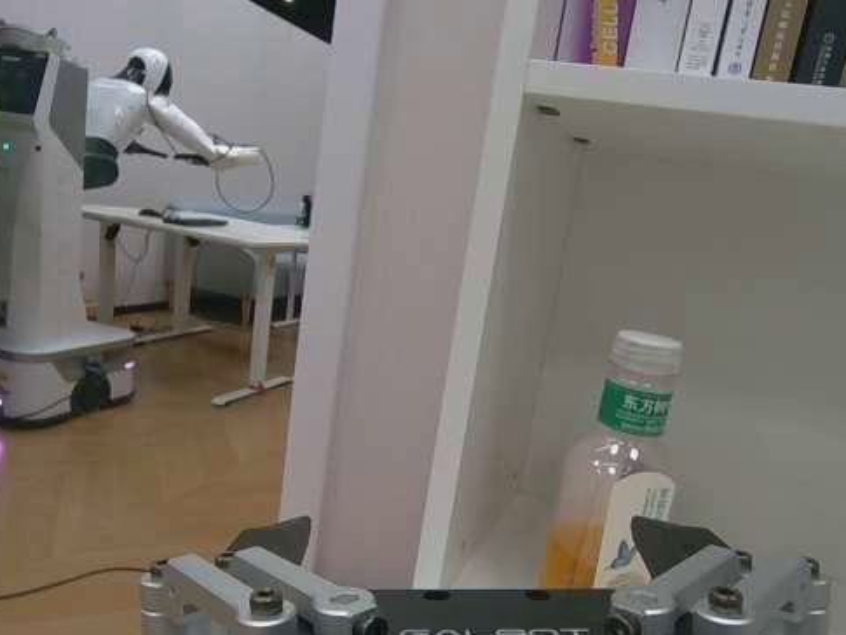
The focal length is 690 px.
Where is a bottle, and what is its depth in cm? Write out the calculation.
Location: (614, 480)
Opposite edges: (566, 453), (667, 475)
Span in pixels = √((667 - 566)² + (475 - 453)²) = 103 px
True span ≈ 6.1 cm
Depth = focal length × true span / span in pixels = 690 × 6.1 / 103 = 40.9 cm
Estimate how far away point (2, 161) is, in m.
2.269
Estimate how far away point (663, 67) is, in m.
0.407
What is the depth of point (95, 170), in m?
2.552
